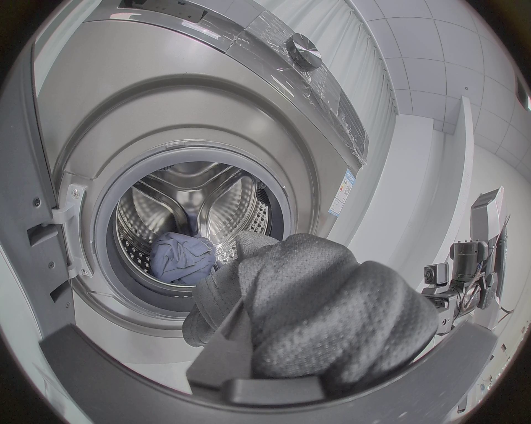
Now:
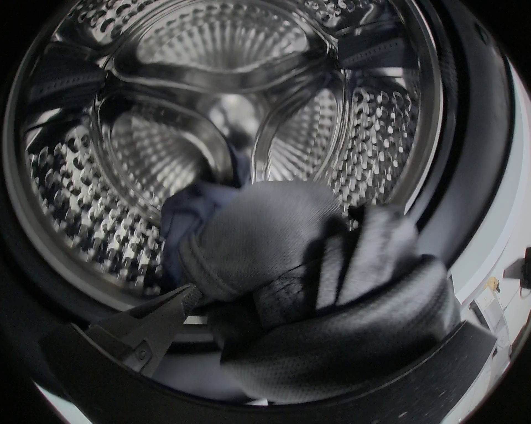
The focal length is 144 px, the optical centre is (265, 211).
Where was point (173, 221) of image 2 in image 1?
[158, 247]
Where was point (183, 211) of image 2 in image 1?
[163, 244]
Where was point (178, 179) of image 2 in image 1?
[156, 225]
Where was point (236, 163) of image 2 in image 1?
[189, 219]
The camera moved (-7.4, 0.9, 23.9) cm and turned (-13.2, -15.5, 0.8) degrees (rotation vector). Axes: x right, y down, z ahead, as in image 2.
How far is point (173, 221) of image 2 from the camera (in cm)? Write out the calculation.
Same point in image 1: (158, 247)
Lens distortion: too large to triangulate
Estimated depth: about 15.2 cm
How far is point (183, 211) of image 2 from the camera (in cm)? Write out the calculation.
Same point in image 1: (163, 244)
Lens distortion: too large to triangulate
Estimated depth: about 15.4 cm
